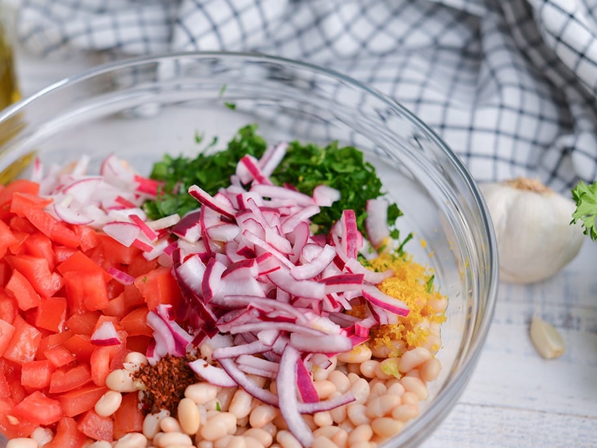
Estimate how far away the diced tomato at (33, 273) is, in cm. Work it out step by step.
Edge pixels: (9, 255), (51, 296)
Actual size ≈ 2.3 cm
Size in pixels = √((51 - 9)² + (296 - 255)²) = 59 px
Focal length ≈ 1260 px
Distance from the camera = focal length × actual size / size in pixels = 1260 × 2.3 / 59 = 49.1 cm
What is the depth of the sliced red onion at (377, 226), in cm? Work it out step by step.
Edge pixels: (375, 198), (378, 248)
Actual size ≈ 2.1 cm
Size in pixels = √((378 - 375)² + (248 - 198)²) = 50 px
Distance from the camera = focal length × actual size / size in pixels = 1260 × 2.1 / 50 = 52.9 cm
